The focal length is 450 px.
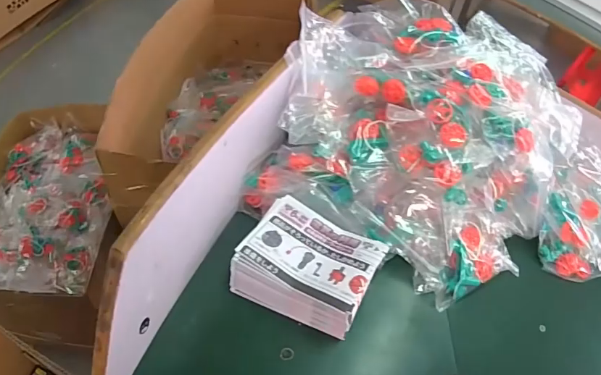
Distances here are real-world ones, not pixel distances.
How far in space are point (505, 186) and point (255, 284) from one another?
0.941 ft

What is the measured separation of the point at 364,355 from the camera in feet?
1.379

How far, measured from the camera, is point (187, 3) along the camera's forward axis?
1.132m

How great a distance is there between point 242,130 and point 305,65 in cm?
11.0

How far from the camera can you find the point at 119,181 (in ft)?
2.630

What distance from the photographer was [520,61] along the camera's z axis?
0.534 m

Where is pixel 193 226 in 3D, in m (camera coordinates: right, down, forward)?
(-0.103, 0.034, 0.419)

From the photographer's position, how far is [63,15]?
293.5 centimetres

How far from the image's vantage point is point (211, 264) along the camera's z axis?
0.474 metres

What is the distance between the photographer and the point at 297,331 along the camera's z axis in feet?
1.403

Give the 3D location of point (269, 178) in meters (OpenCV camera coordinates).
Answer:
(-0.034, -0.010, 0.493)

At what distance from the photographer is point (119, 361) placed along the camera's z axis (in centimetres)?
35.1

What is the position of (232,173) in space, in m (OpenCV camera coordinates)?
(-0.070, -0.016, 0.459)

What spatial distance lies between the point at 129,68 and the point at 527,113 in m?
0.785

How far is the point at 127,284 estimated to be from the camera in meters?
0.332
